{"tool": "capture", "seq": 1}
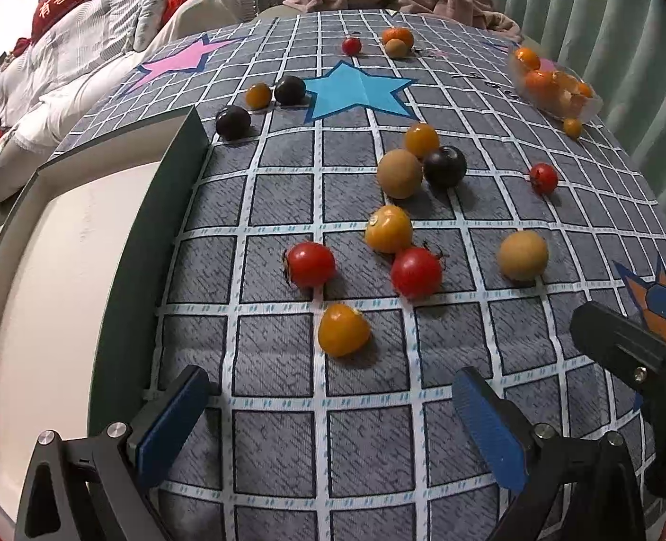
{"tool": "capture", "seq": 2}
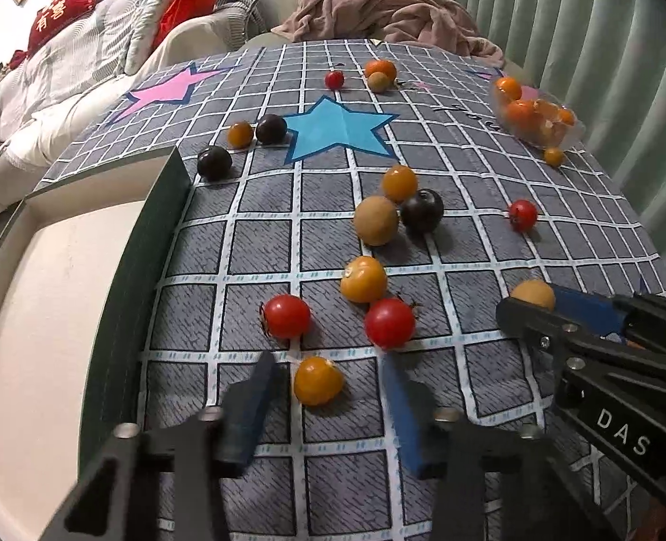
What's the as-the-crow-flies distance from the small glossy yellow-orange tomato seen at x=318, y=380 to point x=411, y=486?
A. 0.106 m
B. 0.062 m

B. 0.062 m

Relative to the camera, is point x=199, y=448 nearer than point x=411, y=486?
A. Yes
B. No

A. Yes

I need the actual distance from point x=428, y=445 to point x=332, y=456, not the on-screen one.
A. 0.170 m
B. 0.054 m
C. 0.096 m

B. 0.054 m

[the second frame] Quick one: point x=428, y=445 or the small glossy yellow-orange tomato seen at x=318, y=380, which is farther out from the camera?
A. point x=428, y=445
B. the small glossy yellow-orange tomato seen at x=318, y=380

B. the small glossy yellow-orange tomato seen at x=318, y=380

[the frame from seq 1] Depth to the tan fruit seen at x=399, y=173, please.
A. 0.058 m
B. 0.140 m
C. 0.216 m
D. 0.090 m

B. 0.140 m

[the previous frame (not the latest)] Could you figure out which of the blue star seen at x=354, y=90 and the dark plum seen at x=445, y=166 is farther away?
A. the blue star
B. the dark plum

A. the blue star

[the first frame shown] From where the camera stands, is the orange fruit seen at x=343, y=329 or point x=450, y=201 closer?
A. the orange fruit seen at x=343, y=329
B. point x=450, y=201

A. the orange fruit seen at x=343, y=329

